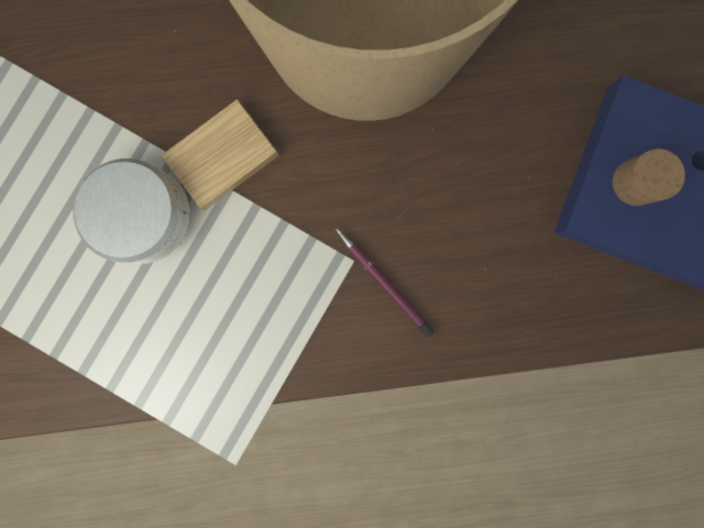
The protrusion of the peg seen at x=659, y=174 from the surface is 1.0 in.
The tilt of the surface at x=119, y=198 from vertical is 90 deg.
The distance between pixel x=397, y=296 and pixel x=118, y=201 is 9.5 in.
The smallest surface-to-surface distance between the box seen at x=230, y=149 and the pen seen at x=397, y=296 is 3.3 in.
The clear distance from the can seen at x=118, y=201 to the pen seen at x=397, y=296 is 5.0 in.
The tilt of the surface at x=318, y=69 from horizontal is 83 deg.
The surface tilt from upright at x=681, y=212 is 90 deg.
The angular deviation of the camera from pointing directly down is 2 deg.
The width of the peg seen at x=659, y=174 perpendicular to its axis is 1.6 in.
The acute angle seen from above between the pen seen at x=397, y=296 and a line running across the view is 48 deg.
